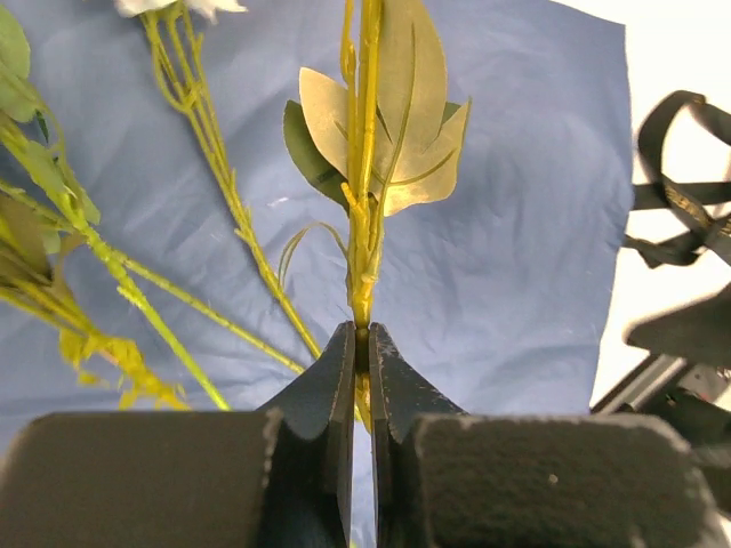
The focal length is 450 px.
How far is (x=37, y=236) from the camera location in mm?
220

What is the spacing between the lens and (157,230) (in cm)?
25.7

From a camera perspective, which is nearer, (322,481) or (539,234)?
(322,481)

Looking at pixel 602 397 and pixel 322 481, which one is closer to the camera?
pixel 322 481

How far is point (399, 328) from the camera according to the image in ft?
1.094

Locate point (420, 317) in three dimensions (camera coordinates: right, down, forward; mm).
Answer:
(40, 28, 338)

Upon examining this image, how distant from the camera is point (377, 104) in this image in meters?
0.129

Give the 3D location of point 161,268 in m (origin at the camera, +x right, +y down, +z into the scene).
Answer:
(-0.121, -0.007, 0.261)

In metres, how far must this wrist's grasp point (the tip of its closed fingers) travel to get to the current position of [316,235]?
0.155

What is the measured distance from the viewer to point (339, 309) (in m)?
0.311

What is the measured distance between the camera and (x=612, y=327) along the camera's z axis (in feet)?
1.398

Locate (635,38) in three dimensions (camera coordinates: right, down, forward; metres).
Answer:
(0.220, -0.200, 0.365)

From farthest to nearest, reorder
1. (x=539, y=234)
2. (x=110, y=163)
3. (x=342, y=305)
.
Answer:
(x=539, y=234), (x=342, y=305), (x=110, y=163)

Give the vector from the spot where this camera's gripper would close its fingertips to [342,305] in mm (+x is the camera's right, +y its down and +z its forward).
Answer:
(-16, 0, 162)

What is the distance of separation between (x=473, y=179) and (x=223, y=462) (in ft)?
1.051

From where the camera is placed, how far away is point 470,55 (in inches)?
12.13

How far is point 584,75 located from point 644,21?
86 mm

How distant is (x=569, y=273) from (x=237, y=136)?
28.2cm

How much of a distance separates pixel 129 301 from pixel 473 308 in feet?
0.792

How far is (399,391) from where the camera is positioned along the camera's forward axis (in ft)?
0.290

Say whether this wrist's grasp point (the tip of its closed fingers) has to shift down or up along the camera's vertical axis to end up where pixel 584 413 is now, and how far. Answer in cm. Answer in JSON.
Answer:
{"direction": "down", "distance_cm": 10.6}

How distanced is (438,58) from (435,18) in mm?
204

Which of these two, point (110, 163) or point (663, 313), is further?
point (110, 163)

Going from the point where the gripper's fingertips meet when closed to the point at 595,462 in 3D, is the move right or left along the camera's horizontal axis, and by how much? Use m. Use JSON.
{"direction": "right", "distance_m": 0.018}

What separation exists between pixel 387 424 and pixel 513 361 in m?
0.336

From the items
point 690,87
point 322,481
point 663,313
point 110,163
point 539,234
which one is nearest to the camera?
point 322,481

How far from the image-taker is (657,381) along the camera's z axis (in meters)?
0.471
